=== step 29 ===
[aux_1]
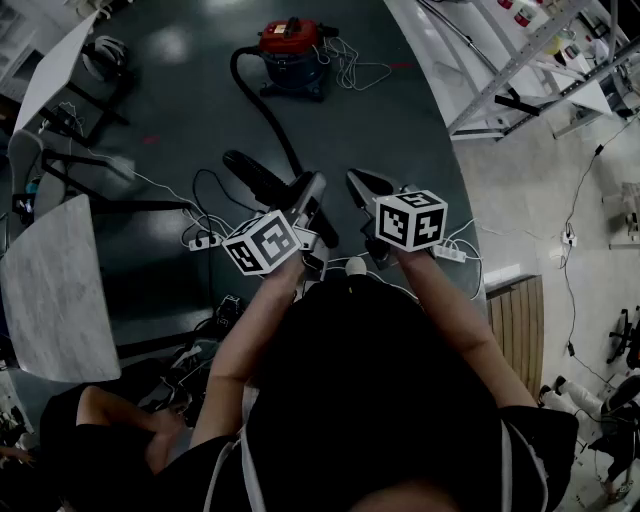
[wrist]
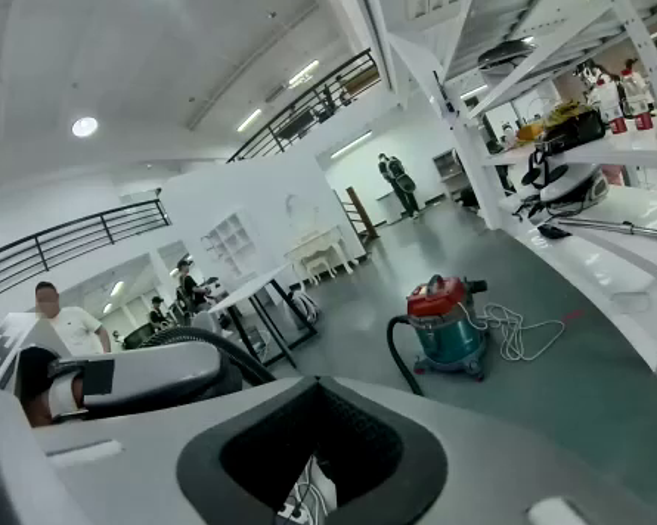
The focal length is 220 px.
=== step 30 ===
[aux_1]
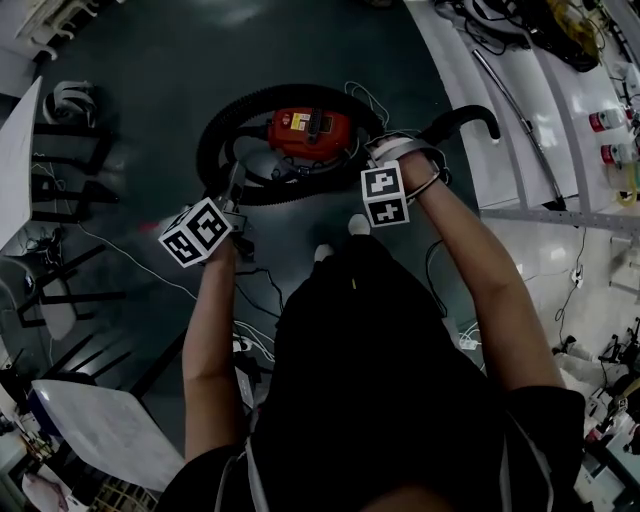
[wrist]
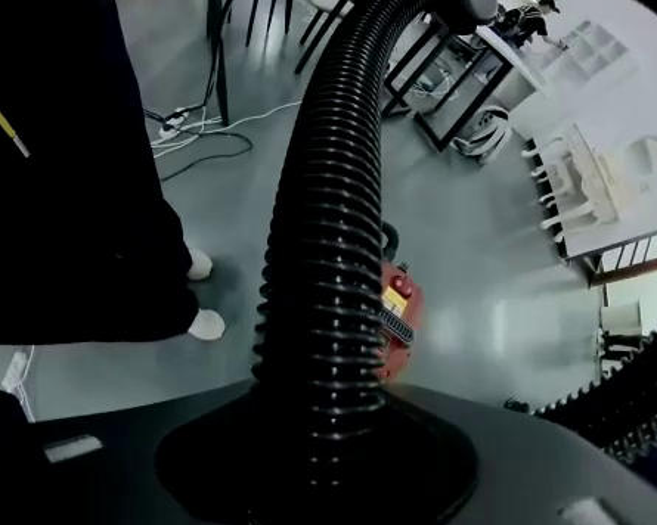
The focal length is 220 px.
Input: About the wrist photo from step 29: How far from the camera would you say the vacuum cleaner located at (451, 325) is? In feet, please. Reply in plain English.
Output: Depth: 2.9 ft.
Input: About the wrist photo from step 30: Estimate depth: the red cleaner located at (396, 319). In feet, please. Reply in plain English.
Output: Somewhere near 1.4 ft.
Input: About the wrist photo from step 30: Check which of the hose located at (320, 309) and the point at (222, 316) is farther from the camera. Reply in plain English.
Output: The point at (222, 316) is farther.
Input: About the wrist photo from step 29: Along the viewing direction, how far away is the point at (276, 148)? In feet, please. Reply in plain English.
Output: Close to 17.8 ft.
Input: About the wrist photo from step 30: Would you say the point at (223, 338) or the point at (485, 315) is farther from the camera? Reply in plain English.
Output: Farther: the point at (485, 315)
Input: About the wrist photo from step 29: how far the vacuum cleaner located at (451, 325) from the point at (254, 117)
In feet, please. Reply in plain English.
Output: It's about 29.3 ft.
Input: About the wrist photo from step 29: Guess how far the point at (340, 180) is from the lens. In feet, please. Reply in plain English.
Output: It's roughly 19.1 ft from the lens.
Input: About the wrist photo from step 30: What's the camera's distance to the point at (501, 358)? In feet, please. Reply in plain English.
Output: 3.8 ft or so.
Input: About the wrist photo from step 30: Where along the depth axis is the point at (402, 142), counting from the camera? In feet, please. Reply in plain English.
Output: That's 4.2 ft.
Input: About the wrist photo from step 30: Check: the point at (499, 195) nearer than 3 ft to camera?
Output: no
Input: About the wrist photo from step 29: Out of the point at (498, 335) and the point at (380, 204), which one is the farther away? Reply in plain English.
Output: The point at (380, 204) is farther.
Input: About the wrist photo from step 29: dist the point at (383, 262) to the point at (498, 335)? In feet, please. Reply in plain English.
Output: 7.4 ft
